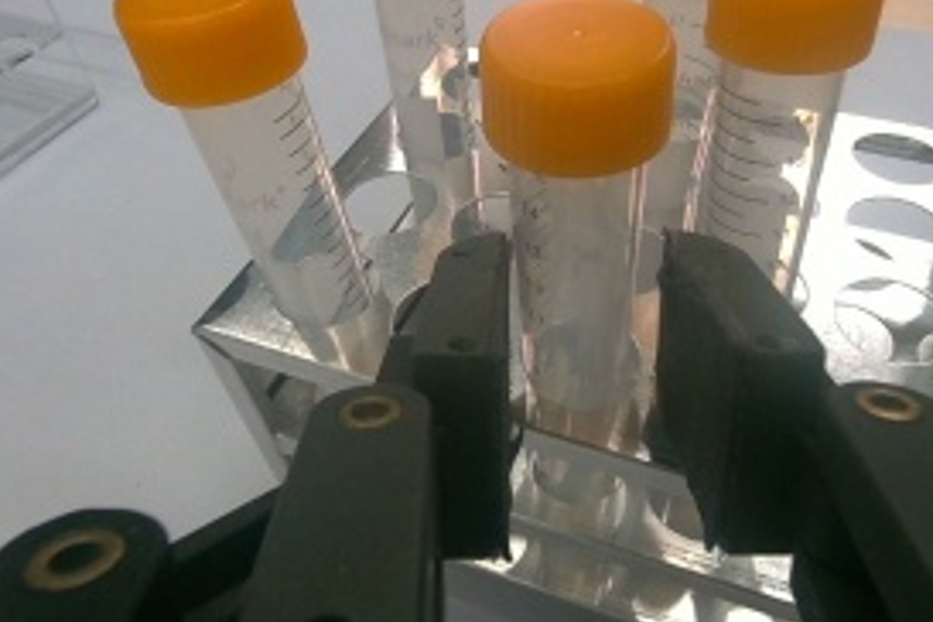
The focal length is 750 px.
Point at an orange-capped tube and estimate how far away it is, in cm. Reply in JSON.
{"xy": [575, 63], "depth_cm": 6.7}
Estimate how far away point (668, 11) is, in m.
0.12
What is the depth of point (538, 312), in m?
0.09
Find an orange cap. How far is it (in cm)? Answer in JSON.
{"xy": [210, 22], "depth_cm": 8.5}
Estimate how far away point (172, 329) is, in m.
0.22
